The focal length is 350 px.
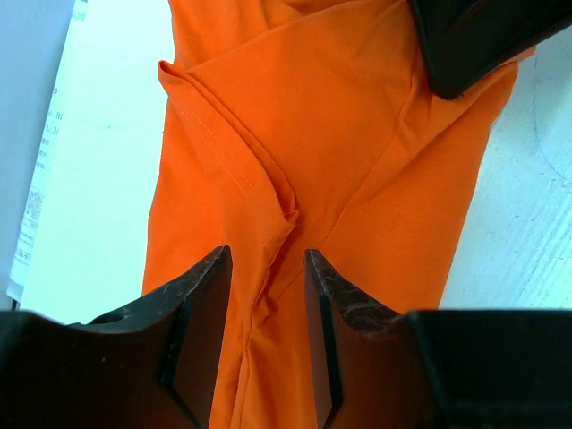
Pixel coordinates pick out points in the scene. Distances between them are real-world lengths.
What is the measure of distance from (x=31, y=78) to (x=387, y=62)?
1.095ft

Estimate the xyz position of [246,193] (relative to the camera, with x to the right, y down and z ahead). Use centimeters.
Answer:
(-2.5, -1.4, 22.3)

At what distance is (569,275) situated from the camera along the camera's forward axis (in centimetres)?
16.7

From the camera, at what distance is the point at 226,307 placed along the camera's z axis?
0.471 feet

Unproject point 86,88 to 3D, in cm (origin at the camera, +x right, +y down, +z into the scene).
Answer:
(-18.0, -11.4, 31.1)

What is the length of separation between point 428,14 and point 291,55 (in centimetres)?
9.3

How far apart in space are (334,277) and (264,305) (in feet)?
0.36

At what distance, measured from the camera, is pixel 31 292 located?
350 millimetres

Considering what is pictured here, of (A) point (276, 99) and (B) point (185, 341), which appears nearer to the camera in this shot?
(B) point (185, 341)

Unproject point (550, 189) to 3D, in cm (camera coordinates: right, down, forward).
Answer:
(12.7, -1.2, 17.0)

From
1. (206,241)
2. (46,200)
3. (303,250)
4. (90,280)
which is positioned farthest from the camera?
(46,200)

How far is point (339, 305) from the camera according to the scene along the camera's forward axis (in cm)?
8.6

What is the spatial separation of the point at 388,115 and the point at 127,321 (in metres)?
0.16

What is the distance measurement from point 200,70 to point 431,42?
0.15 metres

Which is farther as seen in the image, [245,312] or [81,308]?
[81,308]

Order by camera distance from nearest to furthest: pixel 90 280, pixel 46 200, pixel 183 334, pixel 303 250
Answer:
pixel 183 334 < pixel 303 250 < pixel 90 280 < pixel 46 200

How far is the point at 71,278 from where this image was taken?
1.058 ft

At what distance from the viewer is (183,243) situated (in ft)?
0.83

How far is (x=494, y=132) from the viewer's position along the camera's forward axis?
7.07 inches

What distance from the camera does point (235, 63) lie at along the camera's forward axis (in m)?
0.22

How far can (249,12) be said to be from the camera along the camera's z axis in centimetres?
21.3

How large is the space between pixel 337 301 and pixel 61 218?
0.33 metres

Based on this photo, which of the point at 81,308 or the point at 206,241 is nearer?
the point at 206,241
